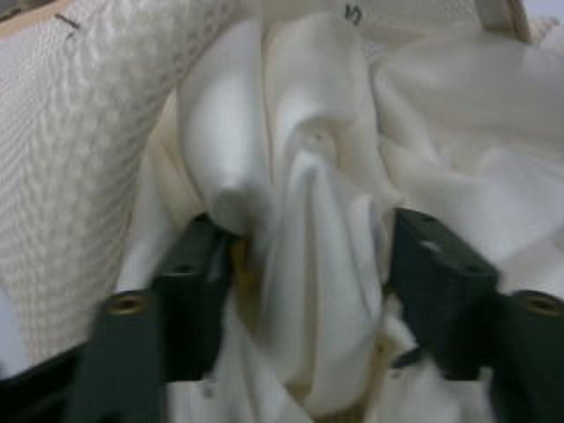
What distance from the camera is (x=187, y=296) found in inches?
2.75

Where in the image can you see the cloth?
(323, 177)

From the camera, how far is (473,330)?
69mm

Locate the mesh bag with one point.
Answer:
(39, 159)

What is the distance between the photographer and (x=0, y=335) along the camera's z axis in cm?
17.4

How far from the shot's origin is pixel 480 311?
0.068 m

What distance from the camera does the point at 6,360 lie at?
0.167 metres
